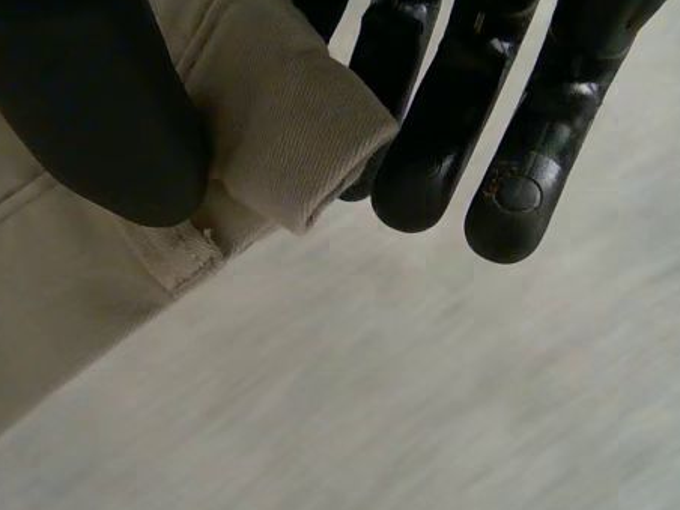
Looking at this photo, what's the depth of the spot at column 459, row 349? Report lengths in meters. Approx. 0.565 m.
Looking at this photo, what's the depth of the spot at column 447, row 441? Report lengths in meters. Approx. 0.545 m.
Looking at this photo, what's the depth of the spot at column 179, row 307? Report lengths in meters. Approx. 0.503 m.
